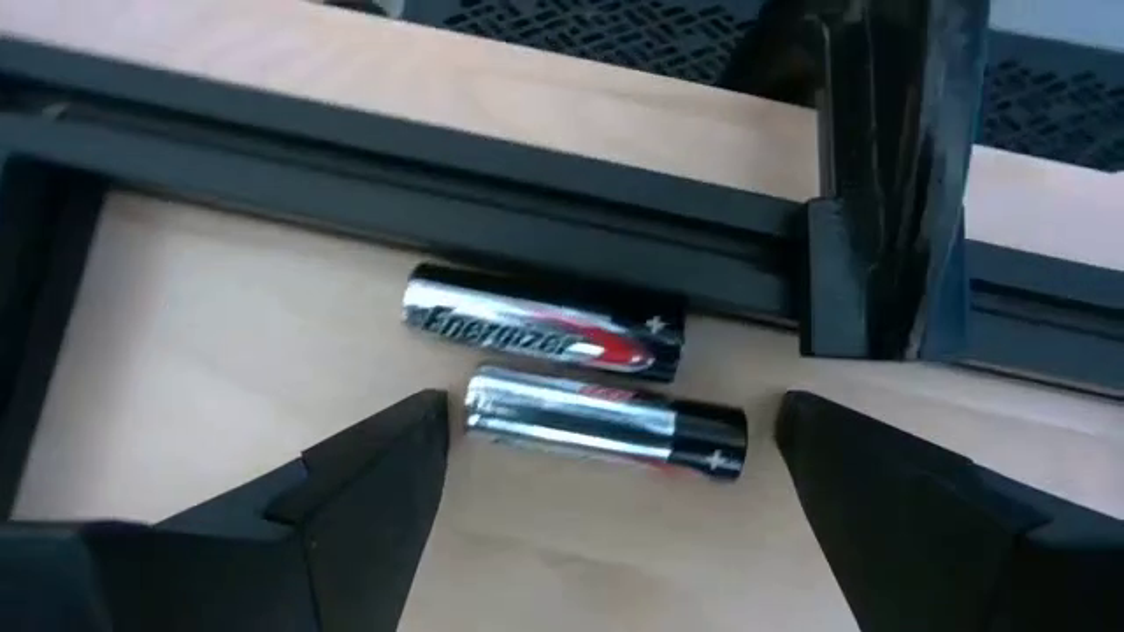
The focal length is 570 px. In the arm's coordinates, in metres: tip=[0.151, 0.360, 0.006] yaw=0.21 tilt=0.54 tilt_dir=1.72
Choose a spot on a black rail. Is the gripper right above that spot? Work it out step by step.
Black rail: pixel (441, 183)
Going straight down, the gripper lands at: (620, 420)
Offset right in the picture ≈ -0.031 m
Offset up in the picture ≈ 0.039 m
Picture right, in the arm's axes = (cos(yaw), sin(yaw)) = (cos(0.21), sin(0.21)) = (0.978, 0.208)
Picture up, in the arm's axes = (-sin(yaw), cos(yaw)) = (-0.208, 0.978)
Move = offset right · picture right + offset up · picture up = -0.031 · (0.978, 0.208) + 0.039 · (-0.208, 0.978) = (-0.038, 0.032) m
New position = tip + move = (0.151, 0.360) + (-0.038, 0.032) = (0.113, 0.392) m
Length of the move = √((-0.038)² + 0.032²) = 0.050 m
Lined up (within 0.02 m)? 0.050 ≥ 0.02, so no
